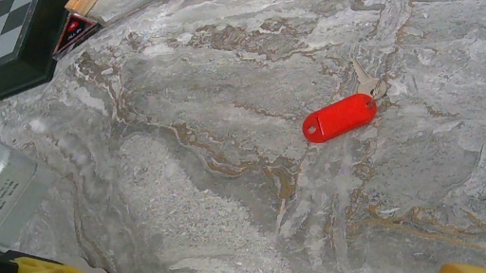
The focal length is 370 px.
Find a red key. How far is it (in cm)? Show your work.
Position in the image: (349, 114)
Edge pixels: (304, 132), (375, 103)
Size in the image = √((375 - 304)² + (132 - 103)²) = 77 px
True size ≈ 4.8 cm
Distance = focal length × true size / size in the image = 370 × 4.8 / 77 = 23.1 cm
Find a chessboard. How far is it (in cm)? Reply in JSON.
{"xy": [2, 35], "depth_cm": 43.4}
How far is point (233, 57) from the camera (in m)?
0.309
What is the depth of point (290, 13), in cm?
30.3
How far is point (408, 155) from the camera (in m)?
0.213
